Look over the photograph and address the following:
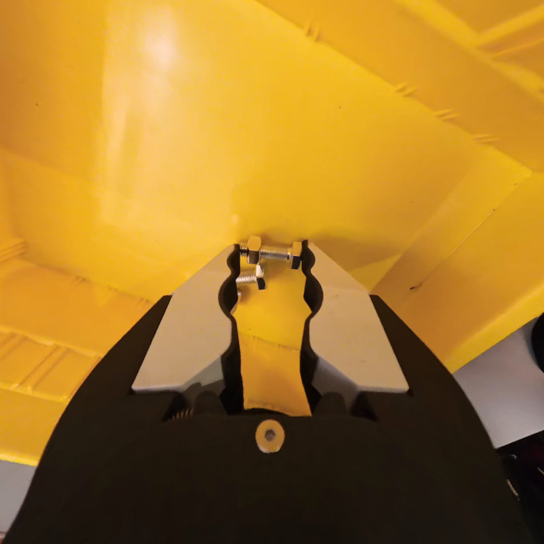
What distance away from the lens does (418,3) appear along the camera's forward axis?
6.1 centimetres

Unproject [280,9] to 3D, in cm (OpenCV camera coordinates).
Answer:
(0.3, -10.3, 9.3)

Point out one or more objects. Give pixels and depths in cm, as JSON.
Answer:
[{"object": "silver bolt", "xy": [275, 253], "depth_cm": 14.3}, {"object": "nut", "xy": [253, 250], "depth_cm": 13.8}, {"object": "yellow bin", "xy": [141, 139], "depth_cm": 12.5}]

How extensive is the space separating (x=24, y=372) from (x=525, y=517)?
1.87 m

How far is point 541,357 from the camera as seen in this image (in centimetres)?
19.1

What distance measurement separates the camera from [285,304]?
0.598ft

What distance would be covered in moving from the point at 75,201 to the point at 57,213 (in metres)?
0.02

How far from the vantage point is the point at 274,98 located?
0.11 metres

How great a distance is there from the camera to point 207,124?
4.74 inches

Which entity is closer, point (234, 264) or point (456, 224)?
point (234, 264)

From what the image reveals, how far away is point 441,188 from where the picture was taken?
0.434ft

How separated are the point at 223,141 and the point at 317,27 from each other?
60mm

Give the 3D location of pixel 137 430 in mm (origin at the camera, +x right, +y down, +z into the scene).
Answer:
(-30, 35, 54)

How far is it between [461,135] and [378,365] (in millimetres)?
124

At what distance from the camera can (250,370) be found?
180 millimetres

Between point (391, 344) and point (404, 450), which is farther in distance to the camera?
point (391, 344)

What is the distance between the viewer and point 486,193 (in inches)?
5.21

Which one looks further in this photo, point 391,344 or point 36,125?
point 36,125
